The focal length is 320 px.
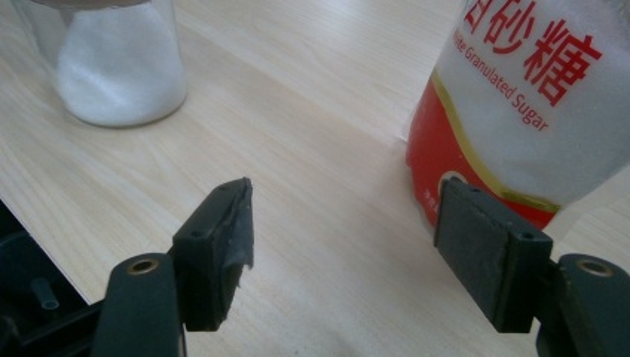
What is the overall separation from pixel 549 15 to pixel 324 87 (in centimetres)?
17.9

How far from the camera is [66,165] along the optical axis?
182 millimetres

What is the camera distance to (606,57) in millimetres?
96

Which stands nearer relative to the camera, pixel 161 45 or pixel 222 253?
pixel 222 253

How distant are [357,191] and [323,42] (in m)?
0.193

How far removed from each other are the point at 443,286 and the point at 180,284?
14.3cm

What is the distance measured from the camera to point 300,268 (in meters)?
0.162

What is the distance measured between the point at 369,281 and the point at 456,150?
0.253ft

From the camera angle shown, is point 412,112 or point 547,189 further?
point 412,112

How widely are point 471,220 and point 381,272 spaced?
90 millimetres

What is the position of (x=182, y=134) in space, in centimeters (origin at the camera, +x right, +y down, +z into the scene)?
(-8.7, -2.9, 21.1)

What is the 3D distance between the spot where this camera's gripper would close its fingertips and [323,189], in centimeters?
8.5

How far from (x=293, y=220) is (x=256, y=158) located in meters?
0.052

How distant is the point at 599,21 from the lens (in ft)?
0.317

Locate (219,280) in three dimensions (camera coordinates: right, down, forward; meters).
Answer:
(-0.020, 0.021, 0.067)

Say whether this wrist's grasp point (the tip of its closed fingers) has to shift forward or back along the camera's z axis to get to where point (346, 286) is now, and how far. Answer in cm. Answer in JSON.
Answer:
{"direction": "forward", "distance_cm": 4.7}

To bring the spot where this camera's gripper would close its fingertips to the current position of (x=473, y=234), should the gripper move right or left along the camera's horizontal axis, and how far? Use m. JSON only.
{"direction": "right", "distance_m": 0.032}

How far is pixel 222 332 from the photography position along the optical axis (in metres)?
0.137

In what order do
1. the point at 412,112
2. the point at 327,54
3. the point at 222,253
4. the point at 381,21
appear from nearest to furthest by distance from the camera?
1. the point at 222,253
2. the point at 412,112
3. the point at 327,54
4. the point at 381,21

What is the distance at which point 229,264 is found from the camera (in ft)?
0.240

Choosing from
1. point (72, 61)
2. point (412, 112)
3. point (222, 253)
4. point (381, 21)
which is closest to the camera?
point (222, 253)

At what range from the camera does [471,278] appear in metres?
0.084

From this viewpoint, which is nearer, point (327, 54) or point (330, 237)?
point (330, 237)

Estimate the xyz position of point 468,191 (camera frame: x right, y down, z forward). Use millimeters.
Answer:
(44, 4, 91)

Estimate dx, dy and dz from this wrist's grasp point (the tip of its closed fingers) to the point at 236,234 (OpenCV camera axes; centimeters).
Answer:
(-2.8, 0.7, -3.3)

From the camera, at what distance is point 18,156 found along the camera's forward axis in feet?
0.596

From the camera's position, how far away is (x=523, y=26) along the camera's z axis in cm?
11.9
